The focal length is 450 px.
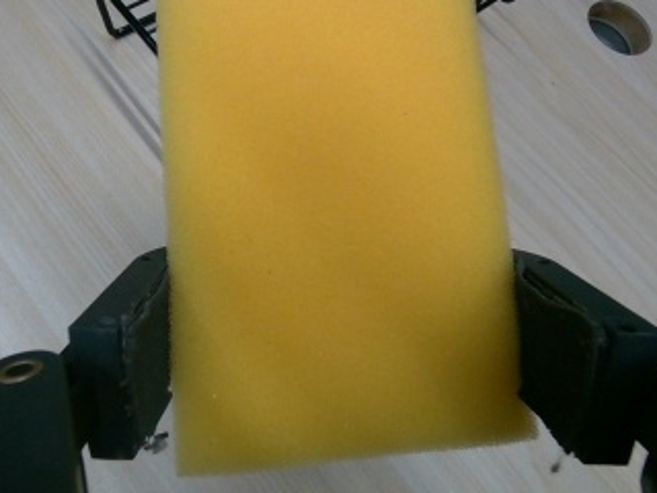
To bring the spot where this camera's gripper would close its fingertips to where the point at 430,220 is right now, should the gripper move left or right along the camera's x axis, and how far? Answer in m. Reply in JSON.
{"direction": "right", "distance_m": 0.018}

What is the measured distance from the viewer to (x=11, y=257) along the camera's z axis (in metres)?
0.195

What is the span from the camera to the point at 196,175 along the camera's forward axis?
85mm

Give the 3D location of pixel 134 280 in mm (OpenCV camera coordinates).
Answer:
(-35, 6, 78)

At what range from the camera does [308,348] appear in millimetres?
84

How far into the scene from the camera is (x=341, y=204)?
87mm

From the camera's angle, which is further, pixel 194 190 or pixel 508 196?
pixel 508 196

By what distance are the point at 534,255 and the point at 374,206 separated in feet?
0.116

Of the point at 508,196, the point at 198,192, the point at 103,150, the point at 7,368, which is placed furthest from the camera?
the point at 508,196

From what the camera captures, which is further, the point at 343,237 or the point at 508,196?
the point at 508,196

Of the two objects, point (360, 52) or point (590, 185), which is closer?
point (360, 52)

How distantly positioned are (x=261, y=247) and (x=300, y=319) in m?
0.015

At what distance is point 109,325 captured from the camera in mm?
64

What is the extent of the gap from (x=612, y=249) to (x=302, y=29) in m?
0.246

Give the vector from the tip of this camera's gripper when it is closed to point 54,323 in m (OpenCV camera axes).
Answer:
(-0.124, 0.028, 0.078)

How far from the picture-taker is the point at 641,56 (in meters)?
0.326

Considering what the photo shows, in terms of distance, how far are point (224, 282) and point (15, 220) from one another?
0.175m

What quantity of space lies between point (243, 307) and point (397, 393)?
33 millimetres

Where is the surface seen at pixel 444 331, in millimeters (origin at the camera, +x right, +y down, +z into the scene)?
(22, 16, 86)

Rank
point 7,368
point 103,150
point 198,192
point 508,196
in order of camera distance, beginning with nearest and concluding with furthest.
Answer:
1. point 7,368
2. point 198,192
3. point 103,150
4. point 508,196

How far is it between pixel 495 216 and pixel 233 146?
0.175ft

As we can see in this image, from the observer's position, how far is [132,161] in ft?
0.730

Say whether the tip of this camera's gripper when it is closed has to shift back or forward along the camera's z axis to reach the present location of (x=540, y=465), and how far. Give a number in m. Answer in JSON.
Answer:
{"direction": "forward", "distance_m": 0.104}

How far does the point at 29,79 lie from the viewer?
22.6 cm

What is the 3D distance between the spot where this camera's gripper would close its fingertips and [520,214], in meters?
0.184

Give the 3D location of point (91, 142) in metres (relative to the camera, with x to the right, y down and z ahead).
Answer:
(-0.122, -0.053, 0.221)

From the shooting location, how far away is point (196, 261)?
84 millimetres
